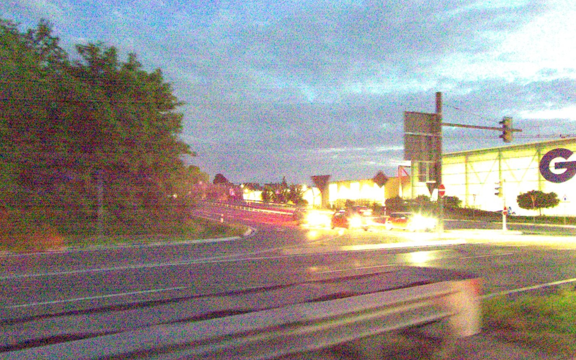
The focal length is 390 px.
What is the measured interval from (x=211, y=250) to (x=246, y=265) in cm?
534

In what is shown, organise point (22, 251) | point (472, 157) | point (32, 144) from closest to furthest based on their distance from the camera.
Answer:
point (22, 251) < point (32, 144) < point (472, 157)

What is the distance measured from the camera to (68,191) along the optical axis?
20649 mm

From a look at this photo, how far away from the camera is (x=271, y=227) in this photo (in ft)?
118

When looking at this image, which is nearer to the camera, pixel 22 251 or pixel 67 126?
pixel 22 251

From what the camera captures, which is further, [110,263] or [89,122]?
[89,122]

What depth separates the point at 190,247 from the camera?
16849mm

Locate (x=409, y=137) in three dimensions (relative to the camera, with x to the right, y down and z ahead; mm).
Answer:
(5836, -1943, 19778)

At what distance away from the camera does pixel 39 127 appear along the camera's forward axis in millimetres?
21461

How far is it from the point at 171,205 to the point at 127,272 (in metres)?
15.7

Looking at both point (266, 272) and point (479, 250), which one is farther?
point (479, 250)

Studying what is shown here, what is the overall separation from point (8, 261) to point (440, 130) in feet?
62.4

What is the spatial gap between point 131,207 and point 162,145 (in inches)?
165

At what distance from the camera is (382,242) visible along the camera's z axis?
16.8 meters

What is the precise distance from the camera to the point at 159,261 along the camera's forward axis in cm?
1141

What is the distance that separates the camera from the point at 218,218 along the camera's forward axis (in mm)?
50134

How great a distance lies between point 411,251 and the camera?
14.4 metres

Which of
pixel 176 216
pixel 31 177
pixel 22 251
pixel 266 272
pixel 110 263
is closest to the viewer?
pixel 266 272

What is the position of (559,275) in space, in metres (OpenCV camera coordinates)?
(5.92, 2.01, 8.96)

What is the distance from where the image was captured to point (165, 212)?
81.7 feet

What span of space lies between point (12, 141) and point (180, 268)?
48.6 ft

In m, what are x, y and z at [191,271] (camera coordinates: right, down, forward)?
(-2.39, 2.17, 9.48)

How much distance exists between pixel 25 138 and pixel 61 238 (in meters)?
5.13
